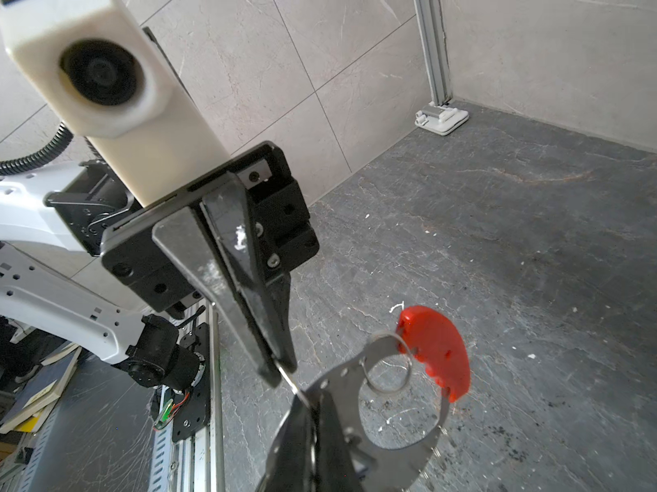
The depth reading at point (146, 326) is 42.2cm.
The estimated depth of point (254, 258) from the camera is 11.0cm.
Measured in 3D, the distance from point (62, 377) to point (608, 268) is 107.8cm.
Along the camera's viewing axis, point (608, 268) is 32.7cm out.
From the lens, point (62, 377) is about 66.0cm away.
